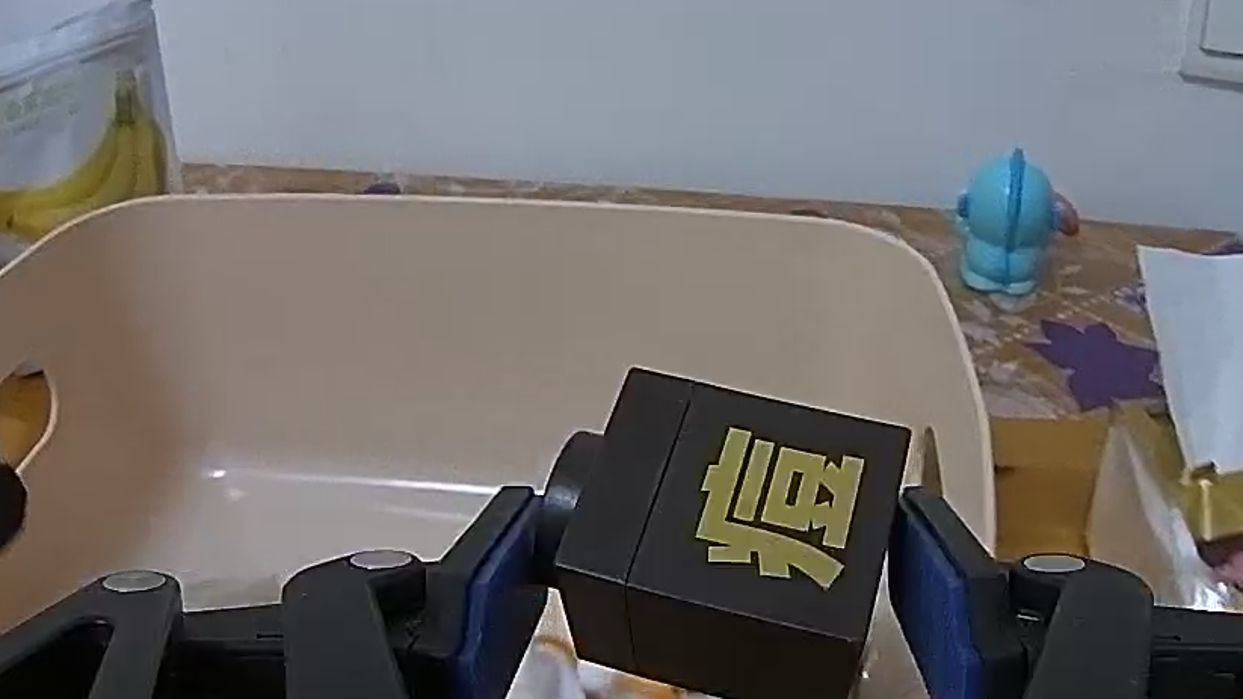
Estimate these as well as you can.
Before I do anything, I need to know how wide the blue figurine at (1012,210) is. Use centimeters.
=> around 4.9 cm
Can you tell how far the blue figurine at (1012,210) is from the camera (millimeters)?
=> around 510 mm
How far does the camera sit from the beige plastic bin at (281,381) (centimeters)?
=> around 38.2 cm
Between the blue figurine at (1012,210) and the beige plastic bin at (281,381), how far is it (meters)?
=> around 0.326 m
